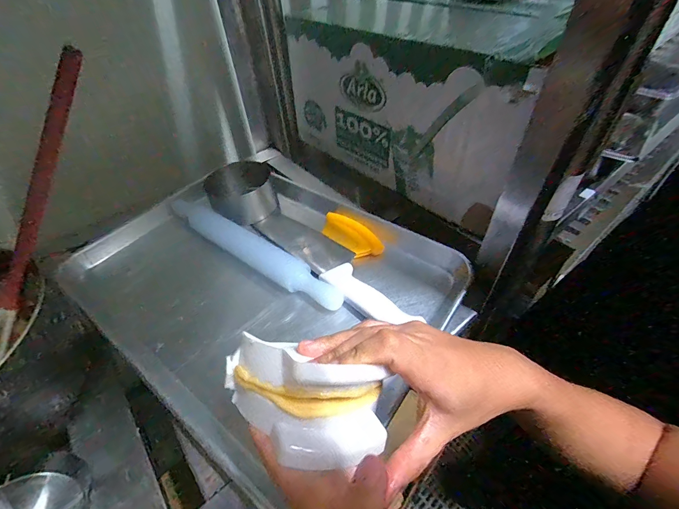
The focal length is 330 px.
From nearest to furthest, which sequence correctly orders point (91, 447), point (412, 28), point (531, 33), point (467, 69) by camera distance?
point (91, 447)
point (467, 69)
point (531, 33)
point (412, 28)

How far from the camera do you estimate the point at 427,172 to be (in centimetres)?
47.2

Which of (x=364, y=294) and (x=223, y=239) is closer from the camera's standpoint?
(x=364, y=294)

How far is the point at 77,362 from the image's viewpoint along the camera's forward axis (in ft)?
1.054

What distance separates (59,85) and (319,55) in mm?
362

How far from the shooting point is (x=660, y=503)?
0.830 ft

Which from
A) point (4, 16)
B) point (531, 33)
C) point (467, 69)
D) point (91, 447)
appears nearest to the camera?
point (91, 447)

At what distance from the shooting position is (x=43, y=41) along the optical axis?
1.434 feet

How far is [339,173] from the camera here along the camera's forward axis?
638 millimetres

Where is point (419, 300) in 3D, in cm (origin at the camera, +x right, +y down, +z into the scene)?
(9.7, 5.6, 39.9)

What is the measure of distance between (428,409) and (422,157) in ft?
1.164

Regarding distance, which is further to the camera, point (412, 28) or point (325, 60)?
point (412, 28)

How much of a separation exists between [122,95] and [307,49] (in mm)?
308

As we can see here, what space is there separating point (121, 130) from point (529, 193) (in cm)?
61.3

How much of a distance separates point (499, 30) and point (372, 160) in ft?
1.050

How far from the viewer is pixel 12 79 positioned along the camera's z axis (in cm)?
43.0

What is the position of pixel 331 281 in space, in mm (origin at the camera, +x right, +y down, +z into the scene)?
(-10, 33, 393)

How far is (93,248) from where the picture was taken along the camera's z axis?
447 mm

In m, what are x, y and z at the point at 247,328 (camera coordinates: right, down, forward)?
(-0.108, 0.088, 0.386)

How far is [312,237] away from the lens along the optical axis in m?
0.460

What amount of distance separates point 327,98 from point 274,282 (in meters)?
0.339

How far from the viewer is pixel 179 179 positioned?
626 mm

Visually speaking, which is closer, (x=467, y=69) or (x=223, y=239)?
(x=467, y=69)
